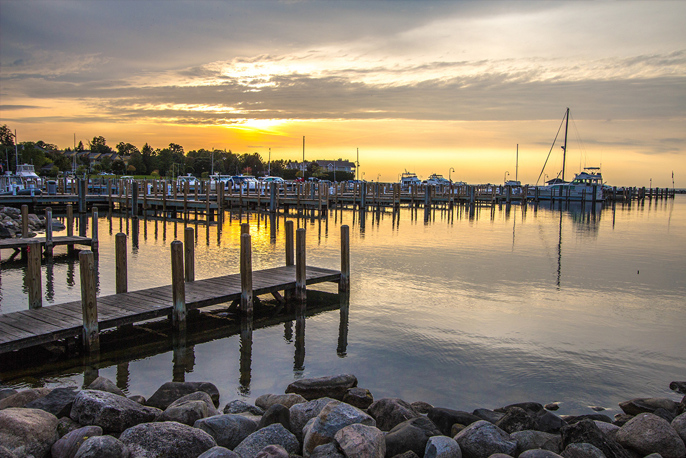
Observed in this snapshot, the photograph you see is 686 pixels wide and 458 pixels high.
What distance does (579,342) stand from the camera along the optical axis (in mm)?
11586

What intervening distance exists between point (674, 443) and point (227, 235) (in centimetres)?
2627

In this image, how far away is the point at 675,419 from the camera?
265 inches

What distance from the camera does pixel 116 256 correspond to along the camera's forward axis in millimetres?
11445

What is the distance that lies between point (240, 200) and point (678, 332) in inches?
1677

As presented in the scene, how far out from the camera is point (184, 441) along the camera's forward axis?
226 inches

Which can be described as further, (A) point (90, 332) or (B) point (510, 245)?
(B) point (510, 245)

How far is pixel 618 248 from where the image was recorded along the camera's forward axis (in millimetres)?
27484

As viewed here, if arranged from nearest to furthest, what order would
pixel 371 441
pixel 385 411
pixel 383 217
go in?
pixel 371 441, pixel 385 411, pixel 383 217

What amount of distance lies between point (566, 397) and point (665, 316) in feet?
23.6

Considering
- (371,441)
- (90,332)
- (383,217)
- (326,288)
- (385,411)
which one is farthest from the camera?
(383,217)

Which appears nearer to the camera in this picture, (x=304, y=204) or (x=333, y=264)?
(x=333, y=264)

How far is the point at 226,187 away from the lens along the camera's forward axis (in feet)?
224

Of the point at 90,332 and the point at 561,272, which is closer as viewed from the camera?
the point at 90,332

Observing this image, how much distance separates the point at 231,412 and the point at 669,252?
86.3 feet

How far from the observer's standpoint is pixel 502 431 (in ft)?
20.6

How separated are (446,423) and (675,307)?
11551mm

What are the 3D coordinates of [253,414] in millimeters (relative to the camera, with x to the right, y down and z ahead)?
(-1268, 2621, 7332)

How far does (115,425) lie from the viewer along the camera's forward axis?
20.8 feet

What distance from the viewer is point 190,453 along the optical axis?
18.7 feet

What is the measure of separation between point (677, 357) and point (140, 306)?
11.1 meters

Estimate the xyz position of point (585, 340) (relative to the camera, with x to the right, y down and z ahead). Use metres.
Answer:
(5.48, 2.52, 11.72)

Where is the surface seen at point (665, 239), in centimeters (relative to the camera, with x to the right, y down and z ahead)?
(2031, 63, 3256)
